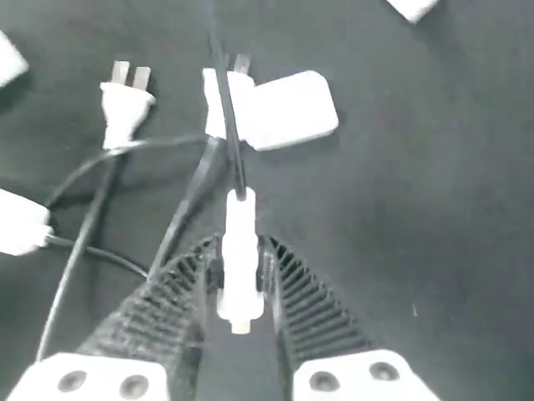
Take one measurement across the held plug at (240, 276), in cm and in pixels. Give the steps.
Real span ≈ 4.4 cm
Endpoints: (240, 200), (240, 333)
Apparent span = 333 - 200 = 133 px
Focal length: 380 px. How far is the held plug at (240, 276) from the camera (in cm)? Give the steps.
Distance from the camera = focal length · real span / apparent span = 380 · 4.4 / 133 = 12.6 cm
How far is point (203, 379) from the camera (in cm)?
21.8
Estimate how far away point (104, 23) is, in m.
0.226
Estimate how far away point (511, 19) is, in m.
0.225
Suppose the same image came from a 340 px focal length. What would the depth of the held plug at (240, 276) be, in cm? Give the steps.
Distance from the camera = focal length · real span / apparent span = 340 · 4.4 / 133 = 11.2 cm
